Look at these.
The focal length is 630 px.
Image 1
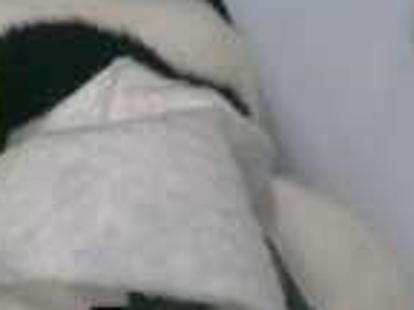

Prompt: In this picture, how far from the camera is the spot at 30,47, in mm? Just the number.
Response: 151

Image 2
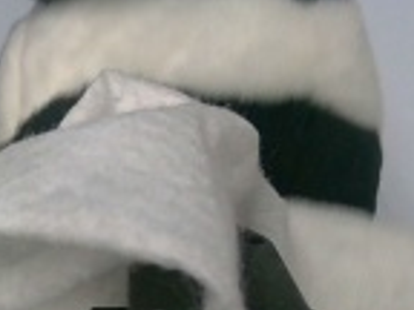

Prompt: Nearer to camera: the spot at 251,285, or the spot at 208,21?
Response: spot at 251,285

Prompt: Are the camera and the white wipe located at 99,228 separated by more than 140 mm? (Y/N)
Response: N

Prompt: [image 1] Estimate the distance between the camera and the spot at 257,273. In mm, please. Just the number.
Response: 77

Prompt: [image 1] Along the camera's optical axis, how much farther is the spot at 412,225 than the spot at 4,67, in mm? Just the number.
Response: 96

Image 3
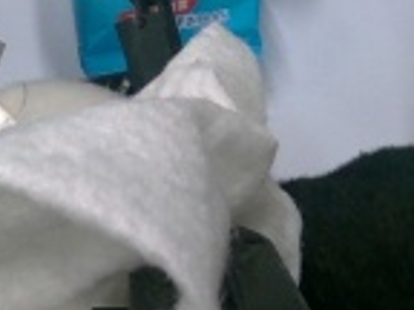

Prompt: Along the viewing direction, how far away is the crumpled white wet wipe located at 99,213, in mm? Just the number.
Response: 76

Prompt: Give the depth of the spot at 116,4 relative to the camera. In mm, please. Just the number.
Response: 380

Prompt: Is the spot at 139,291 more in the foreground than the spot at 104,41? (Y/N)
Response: Y

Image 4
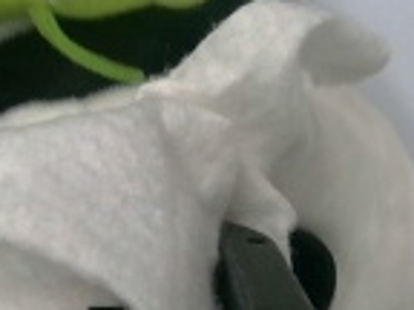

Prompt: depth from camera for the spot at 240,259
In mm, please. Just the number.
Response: 89

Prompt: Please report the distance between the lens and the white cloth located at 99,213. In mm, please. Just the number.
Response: 85

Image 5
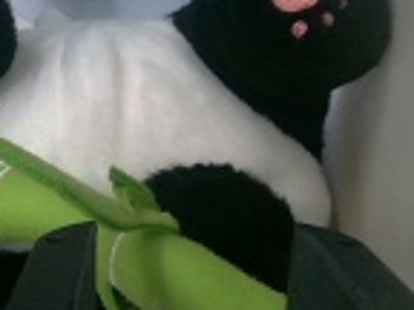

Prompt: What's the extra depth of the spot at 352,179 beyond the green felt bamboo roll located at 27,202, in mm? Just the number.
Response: 55

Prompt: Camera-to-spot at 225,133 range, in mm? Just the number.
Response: 176

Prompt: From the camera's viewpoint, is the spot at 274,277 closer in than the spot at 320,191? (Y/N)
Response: Y

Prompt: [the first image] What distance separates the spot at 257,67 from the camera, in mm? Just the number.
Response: 281

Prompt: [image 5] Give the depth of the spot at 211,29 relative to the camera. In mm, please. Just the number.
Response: 179

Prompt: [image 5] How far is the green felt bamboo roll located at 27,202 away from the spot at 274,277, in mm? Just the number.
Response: 66

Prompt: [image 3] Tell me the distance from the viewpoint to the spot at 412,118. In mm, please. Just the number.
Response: 415

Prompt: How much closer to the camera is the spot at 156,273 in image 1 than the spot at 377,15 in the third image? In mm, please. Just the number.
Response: 395

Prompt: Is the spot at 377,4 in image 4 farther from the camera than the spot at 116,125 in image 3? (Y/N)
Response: Y

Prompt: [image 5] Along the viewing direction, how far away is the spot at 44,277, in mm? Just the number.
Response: 80

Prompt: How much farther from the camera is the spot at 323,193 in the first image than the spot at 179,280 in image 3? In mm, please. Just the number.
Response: 171

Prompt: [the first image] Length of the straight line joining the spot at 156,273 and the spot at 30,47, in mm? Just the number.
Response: 92

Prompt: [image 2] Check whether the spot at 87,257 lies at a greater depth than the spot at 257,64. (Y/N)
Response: N

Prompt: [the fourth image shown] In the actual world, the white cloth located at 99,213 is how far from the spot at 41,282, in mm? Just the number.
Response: 17

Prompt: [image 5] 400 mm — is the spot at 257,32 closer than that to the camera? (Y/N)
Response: Y

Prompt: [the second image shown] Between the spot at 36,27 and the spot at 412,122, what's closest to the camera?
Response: spot at 36,27

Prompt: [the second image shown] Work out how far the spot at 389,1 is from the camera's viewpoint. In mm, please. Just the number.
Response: 331

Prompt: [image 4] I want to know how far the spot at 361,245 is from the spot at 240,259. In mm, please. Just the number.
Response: 56

